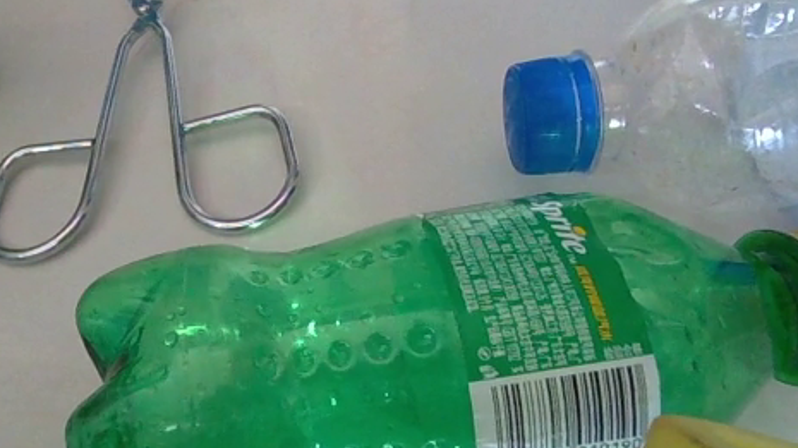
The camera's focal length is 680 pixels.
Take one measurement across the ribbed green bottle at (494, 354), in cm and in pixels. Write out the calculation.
Physical size ≈ 13.1 cm
Edges: (65, 436), (765, 304)
Size in the image = sqrt((765 - 65)^2 + (436 - 304)^2) = 712 px
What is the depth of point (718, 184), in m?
0.164
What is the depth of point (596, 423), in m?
0.108
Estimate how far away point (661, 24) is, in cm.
16.5
